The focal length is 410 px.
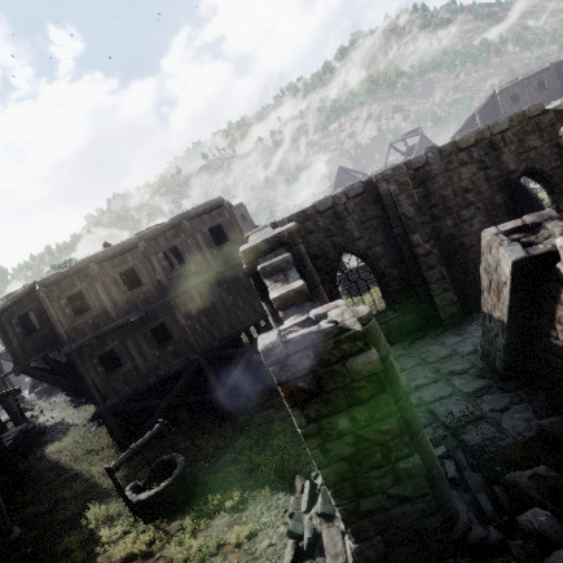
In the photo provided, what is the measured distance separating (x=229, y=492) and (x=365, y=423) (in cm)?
717

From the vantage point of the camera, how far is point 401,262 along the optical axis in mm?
15834

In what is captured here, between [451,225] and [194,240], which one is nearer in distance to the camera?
[451,225]

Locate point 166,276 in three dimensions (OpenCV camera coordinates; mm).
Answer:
(-5154, -199, 18014)

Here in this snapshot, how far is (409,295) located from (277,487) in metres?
8.73

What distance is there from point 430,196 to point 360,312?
1112 centimetres

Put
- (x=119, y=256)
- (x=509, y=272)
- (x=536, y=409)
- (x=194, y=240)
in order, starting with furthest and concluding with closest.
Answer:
1. (x=194, y=240)
2. (x=119, y=256)
3. (x=536, y=409)
4. (x=509, y=272)

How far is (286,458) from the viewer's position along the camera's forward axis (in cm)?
1157

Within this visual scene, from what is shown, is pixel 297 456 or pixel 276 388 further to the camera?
pixel 276 388

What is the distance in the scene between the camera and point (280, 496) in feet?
33.8

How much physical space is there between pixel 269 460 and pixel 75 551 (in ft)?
18.4

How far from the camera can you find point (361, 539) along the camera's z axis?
583 cm

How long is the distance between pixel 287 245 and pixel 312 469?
588cm

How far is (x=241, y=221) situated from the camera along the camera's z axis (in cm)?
4401

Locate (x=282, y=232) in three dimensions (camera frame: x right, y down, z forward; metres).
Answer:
(-0.01, -1.19, 10.40)

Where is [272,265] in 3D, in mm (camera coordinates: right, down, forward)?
(-245, -337, 9733)

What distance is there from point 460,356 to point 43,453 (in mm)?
19617

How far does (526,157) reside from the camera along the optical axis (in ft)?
51.1

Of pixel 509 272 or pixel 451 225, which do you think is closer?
pixel 509 272

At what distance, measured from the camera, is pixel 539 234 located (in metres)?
9.07

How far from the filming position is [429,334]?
615 inches

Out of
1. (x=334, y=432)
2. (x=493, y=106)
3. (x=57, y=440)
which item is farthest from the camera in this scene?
(x=493, y=106)

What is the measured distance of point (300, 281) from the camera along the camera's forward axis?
9120mm
